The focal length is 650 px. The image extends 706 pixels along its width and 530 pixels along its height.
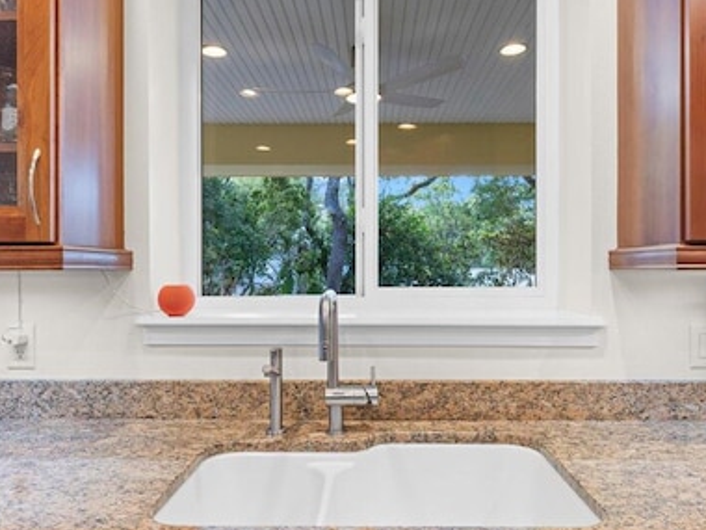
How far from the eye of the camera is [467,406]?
1.48m

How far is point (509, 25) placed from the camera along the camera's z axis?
171cm

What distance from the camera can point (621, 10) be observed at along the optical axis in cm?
147

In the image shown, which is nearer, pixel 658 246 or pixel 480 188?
pixel 658 246

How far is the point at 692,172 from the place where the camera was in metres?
1.16

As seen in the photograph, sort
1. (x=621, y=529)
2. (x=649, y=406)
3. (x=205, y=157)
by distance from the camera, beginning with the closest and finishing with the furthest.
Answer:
1. (x=621, y=529)
2. (x=649, y=406)
3. (x=205, y=157)

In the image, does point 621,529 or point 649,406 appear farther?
point 649,406

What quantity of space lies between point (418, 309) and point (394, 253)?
16 cm

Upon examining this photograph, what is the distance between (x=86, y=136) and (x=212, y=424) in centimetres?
67

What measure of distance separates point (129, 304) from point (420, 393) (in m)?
0.72

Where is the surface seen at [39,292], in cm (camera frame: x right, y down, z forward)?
(-74, 7, 154)

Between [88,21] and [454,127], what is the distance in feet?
2.95

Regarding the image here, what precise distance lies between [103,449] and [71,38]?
2.64 feet

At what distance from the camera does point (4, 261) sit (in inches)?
49.0

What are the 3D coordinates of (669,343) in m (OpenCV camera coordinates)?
(0.74, 0.18, 1.49)

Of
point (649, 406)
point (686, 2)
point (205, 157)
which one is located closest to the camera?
point (686, 2)

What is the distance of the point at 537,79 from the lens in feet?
5.50

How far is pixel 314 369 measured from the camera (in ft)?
5.01

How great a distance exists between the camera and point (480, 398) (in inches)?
58.5

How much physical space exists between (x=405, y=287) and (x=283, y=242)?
0.34m

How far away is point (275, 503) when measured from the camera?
1330 mm

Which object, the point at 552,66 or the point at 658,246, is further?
the point at 552,66

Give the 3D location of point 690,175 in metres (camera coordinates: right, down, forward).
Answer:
(0.61, -0.16, 1.16)
